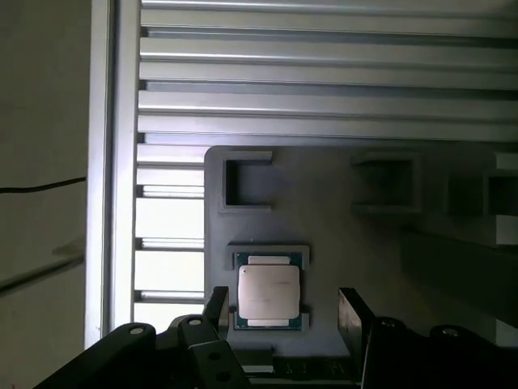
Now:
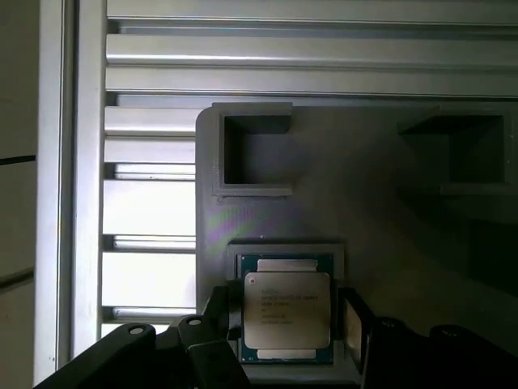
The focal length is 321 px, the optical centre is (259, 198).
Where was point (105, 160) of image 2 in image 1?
[137, 183]
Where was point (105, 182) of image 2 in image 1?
[137, 199]
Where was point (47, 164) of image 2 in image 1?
[94, 186]
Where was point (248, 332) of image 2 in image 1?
[241, 307]
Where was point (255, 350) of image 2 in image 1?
[246, 320]
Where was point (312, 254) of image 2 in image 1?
[286, 253]
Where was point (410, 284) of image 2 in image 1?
[358, 274]
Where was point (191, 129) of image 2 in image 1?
[200, 160]
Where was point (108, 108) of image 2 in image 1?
[140, 145]
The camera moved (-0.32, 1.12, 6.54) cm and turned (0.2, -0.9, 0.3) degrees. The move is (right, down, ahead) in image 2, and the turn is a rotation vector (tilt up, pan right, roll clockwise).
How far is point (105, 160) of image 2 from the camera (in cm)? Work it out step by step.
Match in image 1: (137, 183)
Lens distortion: small
Without the rotation = (137, 183) rotated by (-0.2, 0.9, -0.3) degrees = (143, 185)
Parallax in x = 143 − 105 = 38 px
Pixels from centre = 143 − 259 = -116 px
Depth = (focal length × move right − pixels from centre × move ahead) / parallax = (321 × (-0.32) − (-116) × 6.54) / 38 = (-102.72 − (-758.64)) / 38 = 655.92 / 38 = 17.3 cm
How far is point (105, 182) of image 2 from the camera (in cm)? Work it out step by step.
Match in image 1: (137, 199)
Lens distortion: small
Without the rotation = (137, 199) rotated by (-0.2, 0.9, -0.3) degrees = (143, 201)
Parallax in x = 143 − 105 = 38 px
Pixels from centre = 143 − 259 = -116 px
Depth = (focal length × move right − pixels from centre × move ahead) / parallax = (321 × (-0.32) − (-116) × 6.54) / 38 = (-102.72 − (-758.64)) / 38 = 655.92 / 38 = 17.3 cm
